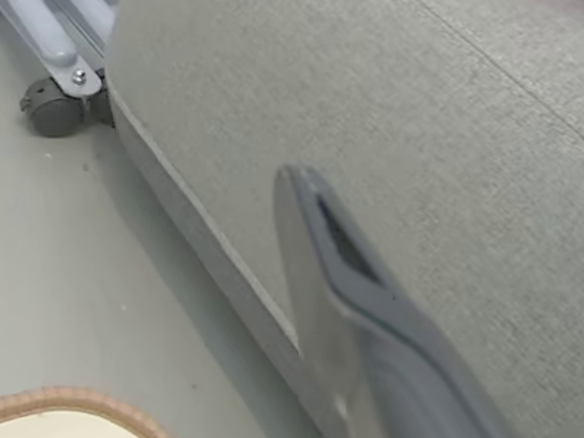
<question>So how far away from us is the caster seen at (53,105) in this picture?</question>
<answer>Around 26.0 in.</answer>
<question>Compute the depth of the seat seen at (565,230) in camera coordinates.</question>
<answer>Around 14.3 in.</answer>
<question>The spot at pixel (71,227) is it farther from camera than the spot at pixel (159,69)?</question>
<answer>Yes.</answer>
